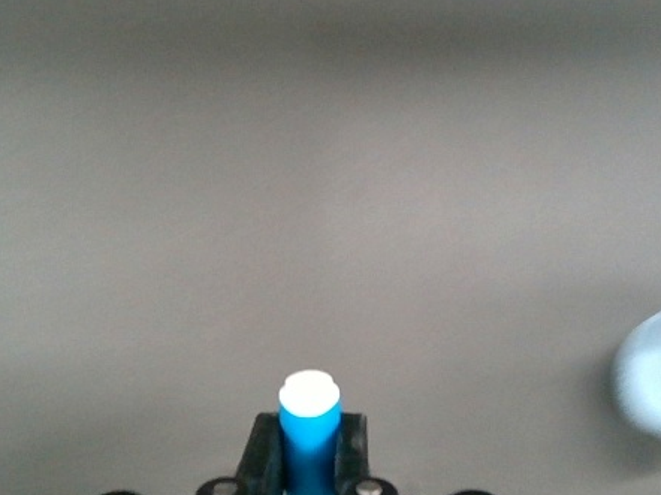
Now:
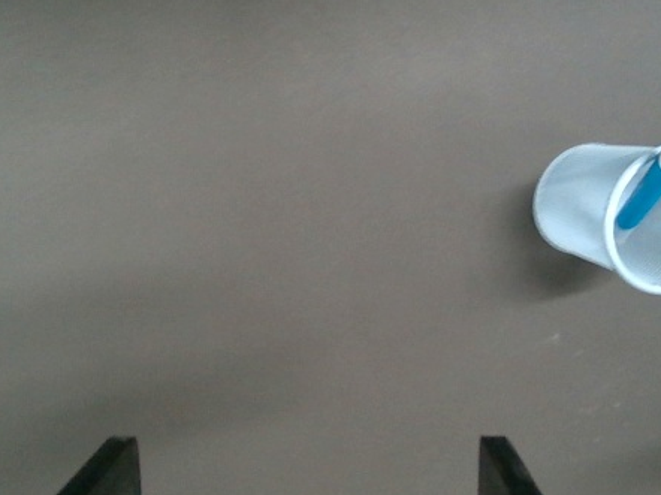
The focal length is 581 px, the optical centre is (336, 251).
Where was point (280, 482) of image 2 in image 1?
out of view
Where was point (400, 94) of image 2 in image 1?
[489, 240]
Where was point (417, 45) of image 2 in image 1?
[510, 191]
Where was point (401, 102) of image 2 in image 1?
[490, 249]
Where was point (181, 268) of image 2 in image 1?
[224, 418]
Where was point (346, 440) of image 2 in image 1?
out of view
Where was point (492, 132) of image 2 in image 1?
[579, 289]
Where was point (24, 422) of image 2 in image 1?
out of view
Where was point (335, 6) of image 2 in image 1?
[431, 142]
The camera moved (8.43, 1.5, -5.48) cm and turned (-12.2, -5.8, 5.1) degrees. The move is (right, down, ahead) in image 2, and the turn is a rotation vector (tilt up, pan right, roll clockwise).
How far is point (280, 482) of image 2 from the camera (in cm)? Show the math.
In image 1: out of view, so can't triangulate
Depth: about 45.3 cm
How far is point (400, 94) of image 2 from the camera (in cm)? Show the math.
In image 1: (489, 240)
Lens distortion: small
Without the rotation = (489, 240) rotated by (12.2, 5.8, -5.1) degrees = (552, 94)
Shift in x = 552 - 400 = 152 px
Pixels from centre = 552 - 336 = 216 px
Depth = (focal length * move right - pixels from centre * move ahead) / shift = (581 * 8.43 - 216 * (-5.48)) / 152 = (4897.83 - (-1183.68)) / 152 = 6081.51 / 152 = 40.0 cm
